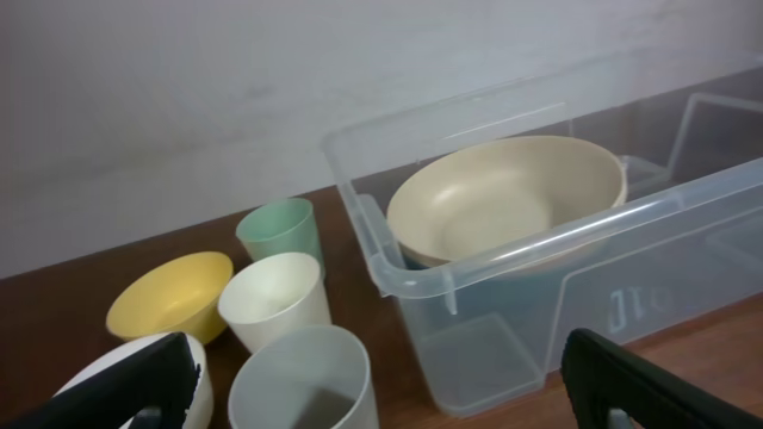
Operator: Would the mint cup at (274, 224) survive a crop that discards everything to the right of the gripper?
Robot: yes
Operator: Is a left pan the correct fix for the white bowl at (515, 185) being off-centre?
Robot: no
